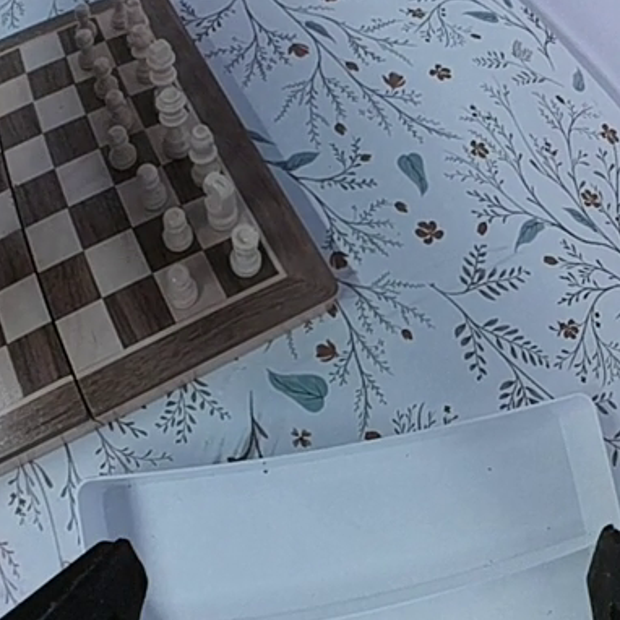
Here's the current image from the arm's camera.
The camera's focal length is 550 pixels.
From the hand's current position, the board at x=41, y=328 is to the left.
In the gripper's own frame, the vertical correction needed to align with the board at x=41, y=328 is 1.5 inches down.
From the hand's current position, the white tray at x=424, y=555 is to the right.
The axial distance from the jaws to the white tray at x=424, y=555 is 4.7 inches.
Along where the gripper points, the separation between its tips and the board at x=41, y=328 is 6.3 inches.
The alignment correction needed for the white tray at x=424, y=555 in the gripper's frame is 1.4 inches to the right and 5.9 inches down.
